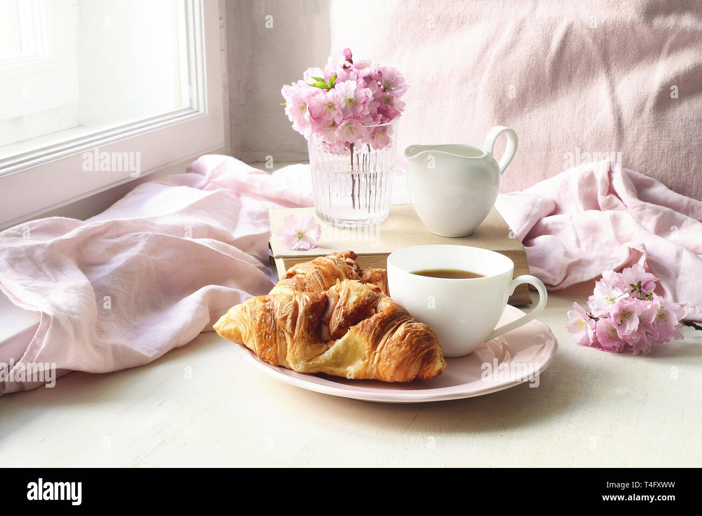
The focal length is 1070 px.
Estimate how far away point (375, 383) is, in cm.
70.5
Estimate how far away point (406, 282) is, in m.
0.723
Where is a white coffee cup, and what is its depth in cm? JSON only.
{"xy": [458, 296], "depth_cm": 71.4}
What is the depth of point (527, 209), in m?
0.972
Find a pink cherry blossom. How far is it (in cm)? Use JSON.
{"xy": [345, 103], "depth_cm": 85.3}
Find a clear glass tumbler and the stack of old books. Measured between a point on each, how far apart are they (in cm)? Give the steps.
Clear glass tumbler: at (353, 180), depth: about 90.8 cm
Stack of old books: at (396, 240), depth: about 88.4 cm
Offset in the image plane: about 6.2 cm
Depth offset = 90.8 - 88.4 = 2.4 cm
Distance = sqrt(offset in the image plane^2 + depth offset^2) = sqrt(6.2^2 + 2.4^2) = 6.6 cm
